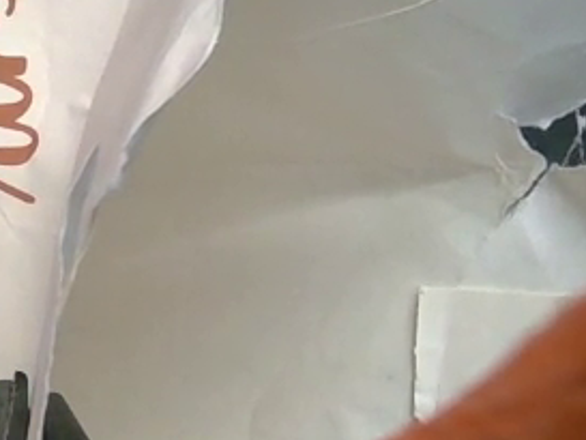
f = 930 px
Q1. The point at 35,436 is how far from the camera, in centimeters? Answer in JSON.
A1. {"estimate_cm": 11.0}

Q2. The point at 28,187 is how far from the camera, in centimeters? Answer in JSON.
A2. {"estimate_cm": 14.7}

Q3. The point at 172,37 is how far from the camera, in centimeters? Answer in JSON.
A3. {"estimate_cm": 12.4}

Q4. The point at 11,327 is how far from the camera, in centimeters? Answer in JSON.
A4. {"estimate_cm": 14.1}

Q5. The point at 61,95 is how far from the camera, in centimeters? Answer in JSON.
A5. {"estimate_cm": 15.2}

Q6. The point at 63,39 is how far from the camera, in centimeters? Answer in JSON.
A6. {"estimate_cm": 15.4}

